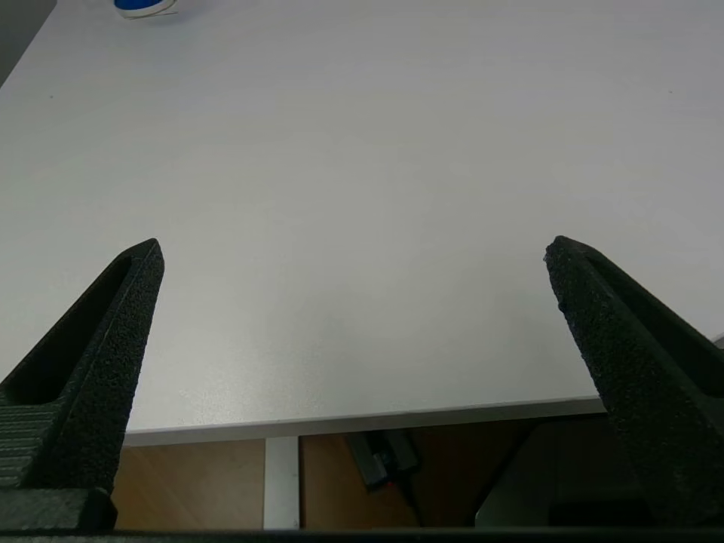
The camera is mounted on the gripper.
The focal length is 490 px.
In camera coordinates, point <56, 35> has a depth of 44.4 cm.
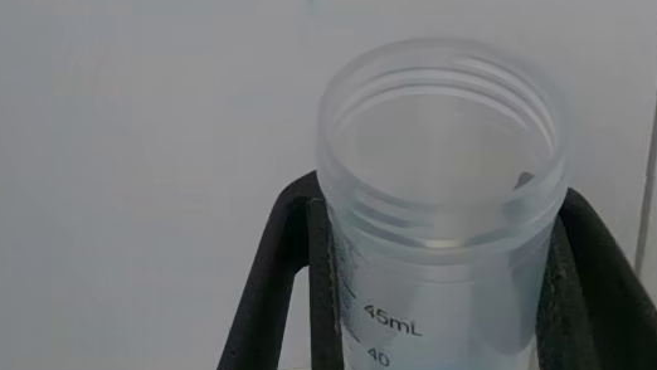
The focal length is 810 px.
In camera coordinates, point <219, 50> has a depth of 29.1 cm.
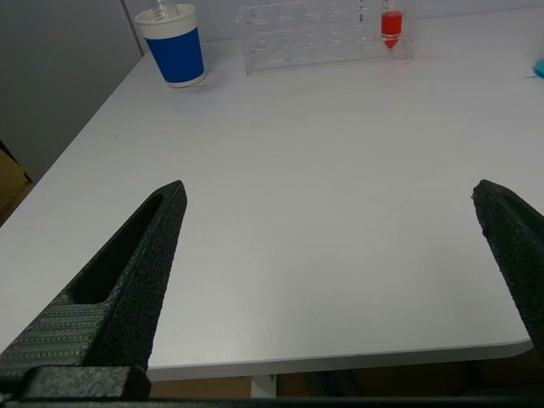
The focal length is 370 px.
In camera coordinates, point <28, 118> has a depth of 89.1 cm.
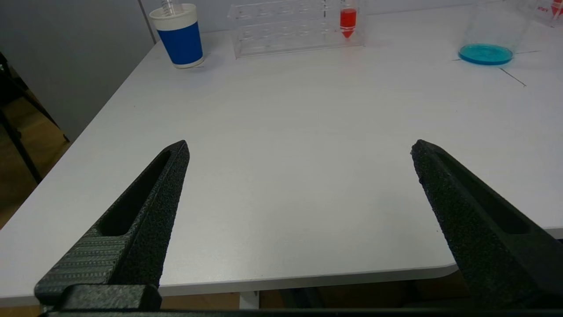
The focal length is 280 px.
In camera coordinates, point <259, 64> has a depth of 50.3 cm.
